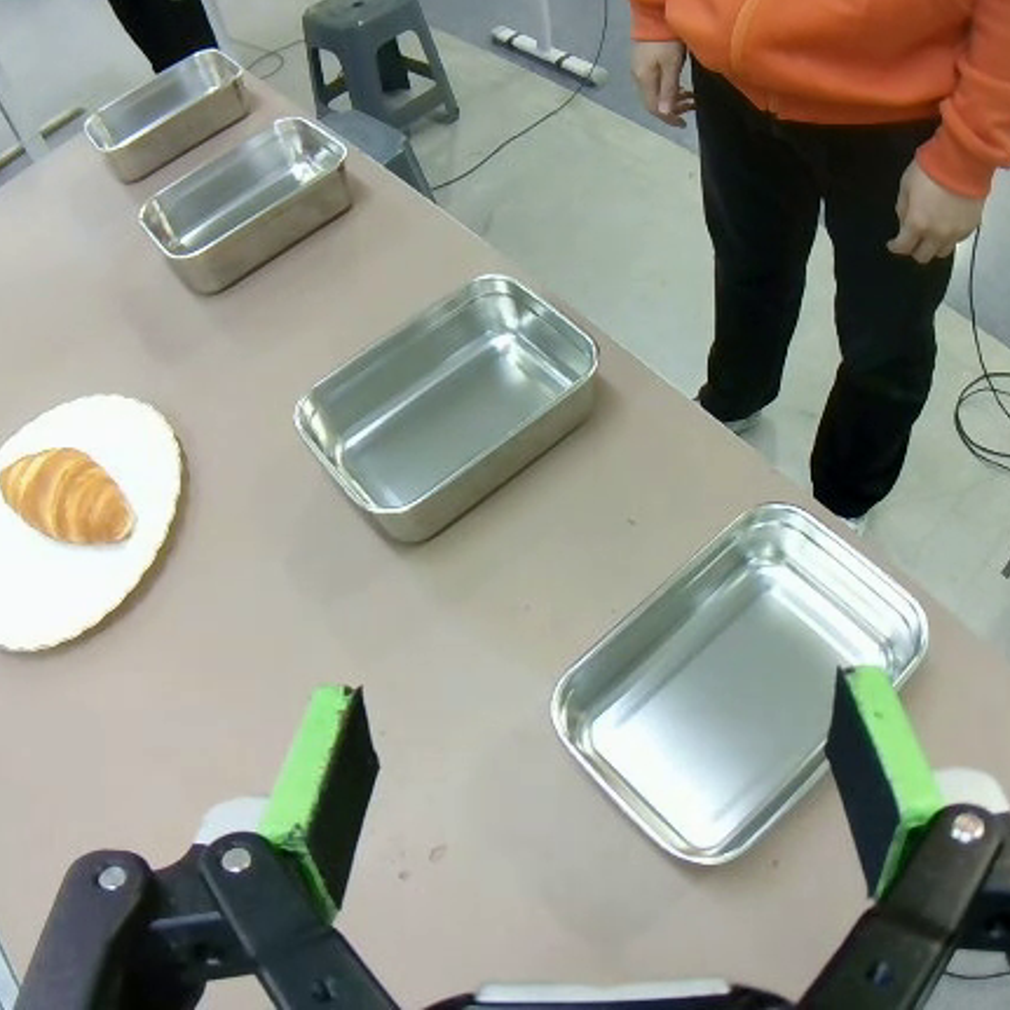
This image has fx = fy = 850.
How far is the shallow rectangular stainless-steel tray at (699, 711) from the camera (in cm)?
44.9
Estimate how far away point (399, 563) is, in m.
0.527
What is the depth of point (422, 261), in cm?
68.3
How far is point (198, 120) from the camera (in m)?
0.815
